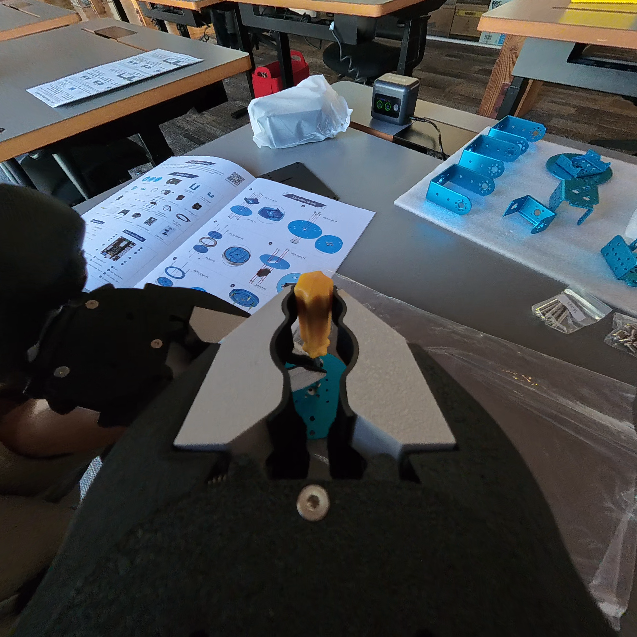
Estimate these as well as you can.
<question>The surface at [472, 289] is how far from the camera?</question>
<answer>29.2 cm</answer>
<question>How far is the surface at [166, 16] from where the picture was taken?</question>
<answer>210.5 cm</answer>
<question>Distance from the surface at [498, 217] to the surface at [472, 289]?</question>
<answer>13.0 cm</answer>
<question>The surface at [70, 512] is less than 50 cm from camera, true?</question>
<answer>Yep</answer>
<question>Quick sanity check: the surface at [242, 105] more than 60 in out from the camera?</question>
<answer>Yep</answer>
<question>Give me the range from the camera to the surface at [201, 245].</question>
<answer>35.8 cm</answer>
